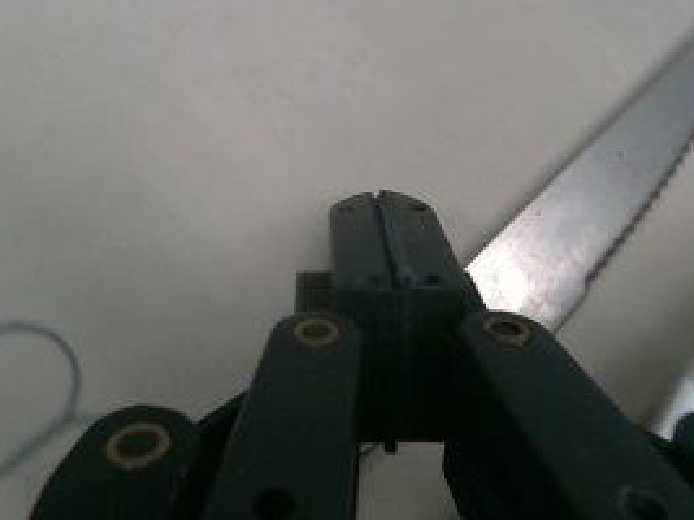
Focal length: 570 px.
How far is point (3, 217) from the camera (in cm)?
11.6
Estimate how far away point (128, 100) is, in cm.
12.2
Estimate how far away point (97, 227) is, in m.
0.12
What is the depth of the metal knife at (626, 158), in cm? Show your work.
Actual span ≈ 1.7 cm
Edges: (600, 132), (659, 191)
Span in the image = sqrt((659 - 600)^2 + (191 - 132)^2) = 83 px
Distance from the camera = focal length * actual span / span in the image = 570 * 1.7 / 83 = 11.7 cm
